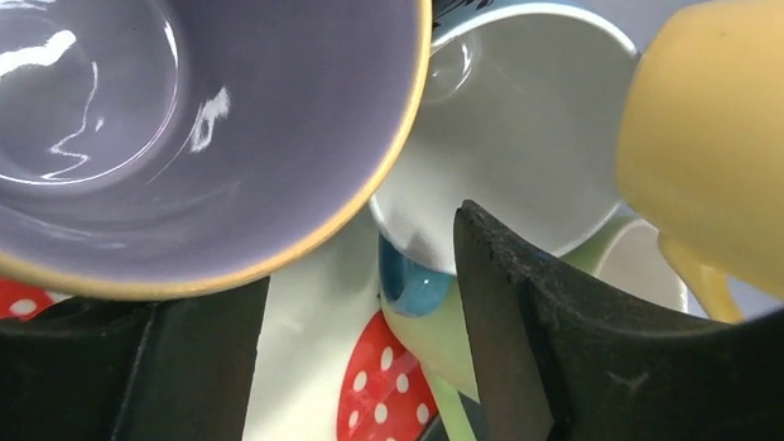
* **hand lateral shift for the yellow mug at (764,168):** right: 83 mm
